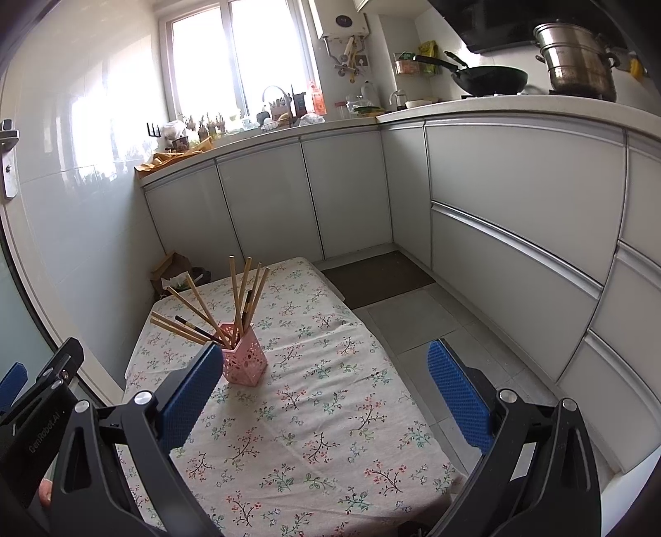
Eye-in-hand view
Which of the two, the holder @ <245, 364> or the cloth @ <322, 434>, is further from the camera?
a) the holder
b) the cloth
a
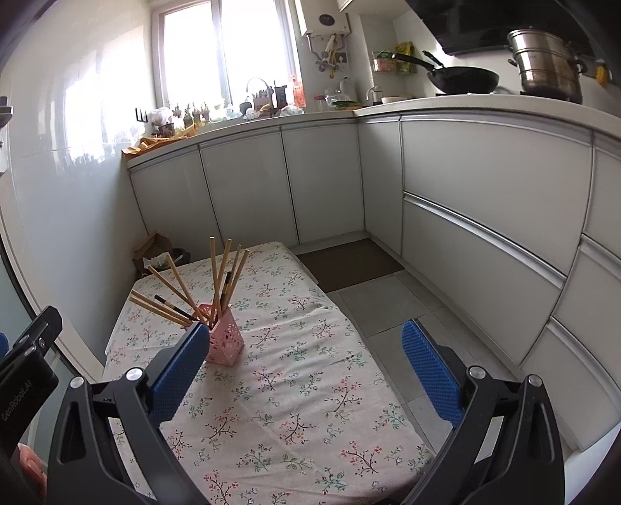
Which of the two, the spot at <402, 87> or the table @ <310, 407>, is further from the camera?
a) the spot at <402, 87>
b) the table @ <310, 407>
a
